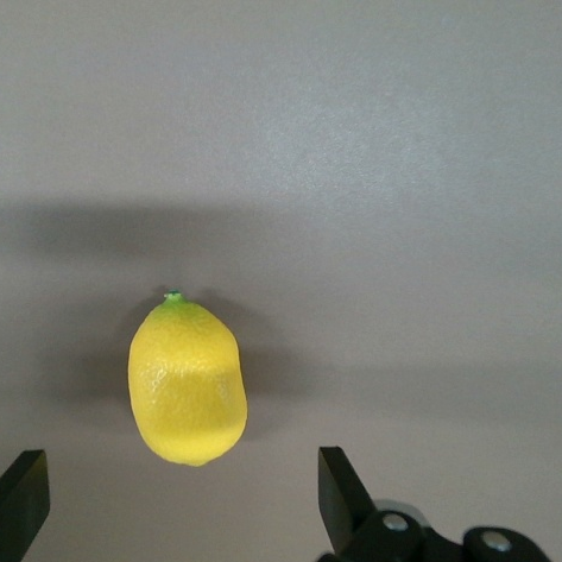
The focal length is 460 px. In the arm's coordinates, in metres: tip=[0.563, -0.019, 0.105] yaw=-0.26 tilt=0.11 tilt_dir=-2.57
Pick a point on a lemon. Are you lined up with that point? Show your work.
Lemon: pixel (183, 371)
Spot straight below the gripper: (199, 386)
Gap right in the picture ≈ -0.008 m
Gap up in the picture ≈ 0.007 m
Picture right, in the arm's axes = (cos(yaw), sin(yaw)) = (cos(-0.26), sin(-0.26)) = (0.966, -0.257)
Picture up, in the arm's axes = (-sin(yaw), cos(yaw)) = (0.257, 0.966)
Move = gap right × picture right + gap up × picture up = -0.008 × (0.966, -0.257) + 0.007 × (0.257, 0.966) = (-0.006, 0.009) m
Target = tip + move = (0.563, -0.019) + (-0.006, 0.009) = (0.557, -0.010) m
Length of the move = √((-0.006)² + 0.009²) = 0.011 m
Lined up (within 0.02 m)? 0.011 < 0.02, so yes
